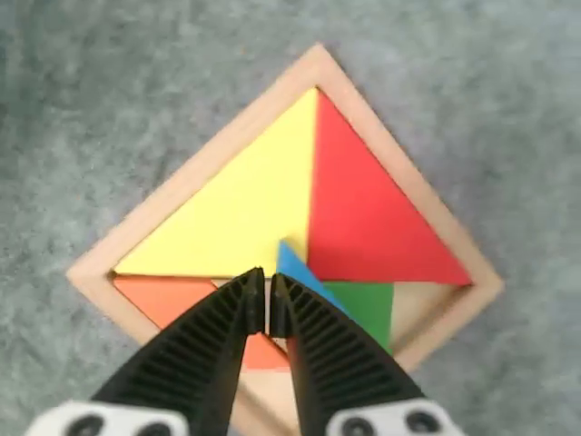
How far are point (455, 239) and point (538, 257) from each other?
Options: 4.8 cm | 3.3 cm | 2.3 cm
4.8 cm
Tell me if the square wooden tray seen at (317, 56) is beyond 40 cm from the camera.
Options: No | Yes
No
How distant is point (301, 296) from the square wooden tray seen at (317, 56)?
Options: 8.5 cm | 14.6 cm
8.5 cm
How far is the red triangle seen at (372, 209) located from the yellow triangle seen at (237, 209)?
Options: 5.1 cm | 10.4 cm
5.1 cm
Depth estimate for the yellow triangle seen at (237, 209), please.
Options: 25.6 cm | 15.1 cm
15.1 cm
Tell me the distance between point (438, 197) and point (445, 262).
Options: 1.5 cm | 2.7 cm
2.7 cm
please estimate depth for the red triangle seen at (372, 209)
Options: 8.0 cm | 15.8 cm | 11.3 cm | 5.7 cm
15.8 cm
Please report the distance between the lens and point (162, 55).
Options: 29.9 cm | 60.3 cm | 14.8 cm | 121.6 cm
14.8 cm
